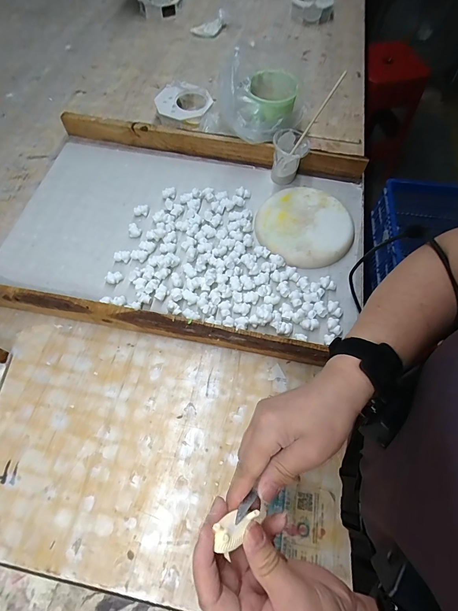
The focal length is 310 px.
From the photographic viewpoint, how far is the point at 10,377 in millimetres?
434

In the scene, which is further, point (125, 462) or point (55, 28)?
point (55, 28)

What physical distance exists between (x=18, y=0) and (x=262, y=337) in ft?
3.84

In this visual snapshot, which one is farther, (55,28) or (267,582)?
(55,28)

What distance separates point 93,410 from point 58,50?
857 millimetres

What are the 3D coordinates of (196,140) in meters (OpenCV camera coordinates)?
(-0.062, -0.310, 0.589)

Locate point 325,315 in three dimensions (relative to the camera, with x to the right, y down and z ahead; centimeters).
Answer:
(14.4, 1.5, 46.5)

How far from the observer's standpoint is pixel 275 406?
25.5cm

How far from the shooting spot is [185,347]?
18.03 inches

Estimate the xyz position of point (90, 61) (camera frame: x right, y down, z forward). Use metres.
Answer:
(-0.331, -0.585, 0.750)

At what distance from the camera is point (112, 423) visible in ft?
1.35

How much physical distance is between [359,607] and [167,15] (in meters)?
1.21

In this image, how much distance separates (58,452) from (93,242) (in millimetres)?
323

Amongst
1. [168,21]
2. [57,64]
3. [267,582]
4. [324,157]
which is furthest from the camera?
[168,21]

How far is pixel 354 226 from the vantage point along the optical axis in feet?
1.77

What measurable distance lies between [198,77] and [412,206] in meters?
0.96

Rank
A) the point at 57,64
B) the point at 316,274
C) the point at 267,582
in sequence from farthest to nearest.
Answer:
1. the point at 57,64
2. the point at 316,274
3. the point at 267,582

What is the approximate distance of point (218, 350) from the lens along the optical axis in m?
0.46

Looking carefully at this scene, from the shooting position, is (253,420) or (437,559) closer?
(437,559)

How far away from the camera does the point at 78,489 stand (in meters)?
0.38

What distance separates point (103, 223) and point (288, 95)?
1.403ft

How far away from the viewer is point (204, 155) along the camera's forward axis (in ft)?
2.01

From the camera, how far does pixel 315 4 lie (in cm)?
75.2
